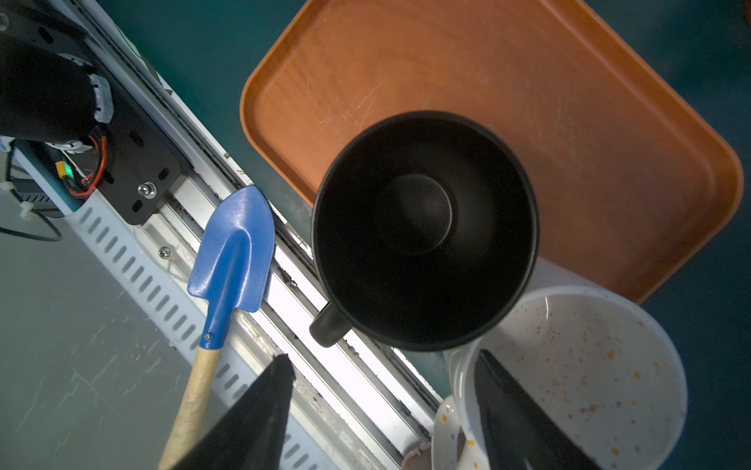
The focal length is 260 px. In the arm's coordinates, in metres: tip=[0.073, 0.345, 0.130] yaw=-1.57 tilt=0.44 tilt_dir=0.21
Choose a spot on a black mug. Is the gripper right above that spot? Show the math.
Black mug: pixel (426, 224)
Going straight down, the gripper lands at: (377, 346)
Error right in the image ≈ 0.028 m
Error up in the image ≈ 0.041 m
Image right, in the arm's axes = (cos(yaw), sin(yaw)) = (cos(-1.57), sin(-1.57)) = (0.001, -1.000)
Image up, in the arm's axes = (-sin(yaw), cos(yaw)) = (1.000, 0.001)
Move = error right · image right + error up · image up = 0.028 · (0.001, -1.000) + 0.041 · (1.000, 0.001) = (0.041, -0.028) m
Target = tip + move = (0.073, 0.345) + (0.041, -0.028) = (0.114, 0.317) m
Distance to move = √(0.041² + (-0.028)²) = 0.050 m
Lined up (within 0.02 m)? 0.050 ≥ 0.02, so no
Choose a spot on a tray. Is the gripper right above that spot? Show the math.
Tray: pixel (635, 172)
Going straight down, the gripper lands at: (377, 346)
Error right in the image ≈ 0.178 m
Error up in the image ≈ 0.076 m
Image right, in the arm's axes = (cos(yaw), sin(yaw)) = (cos(-1.57), sin(-1.57)) = (0.001, -1.000)
Image up, in the arm's axes = (-sin(yaw), cos(yaw)) = (1.000, 0.001)
Move = error right · image right + error up · image up = 0.178 · (0.001, -1.000) + 0.076 · (1.000, 0.001) = (0.076, -0.178) m
Target = tip + move = (0.073, 0.345) + (0.076, -0.178) = (0.149, 0.167) m
Distance to move = √(0.076² + (-0.178)²) = 0.194 m
Lined up (within 0.02 m)? 0.194 ≥ 0.02, so no
